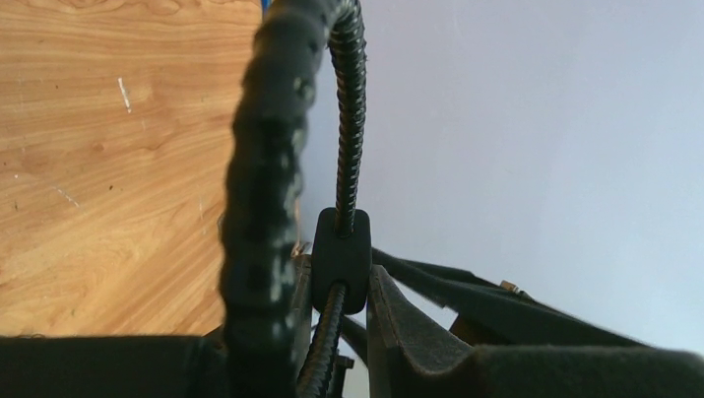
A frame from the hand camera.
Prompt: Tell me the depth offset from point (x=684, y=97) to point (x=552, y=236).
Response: 105 mm.

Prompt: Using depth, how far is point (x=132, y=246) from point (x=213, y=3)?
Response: 253 mm.

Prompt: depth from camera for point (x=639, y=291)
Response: 743 mm.

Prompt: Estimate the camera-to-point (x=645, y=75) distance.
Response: 644 mm.

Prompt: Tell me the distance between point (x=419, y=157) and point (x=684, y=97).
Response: 399 mm.

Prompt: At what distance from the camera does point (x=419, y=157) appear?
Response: 755 mm.

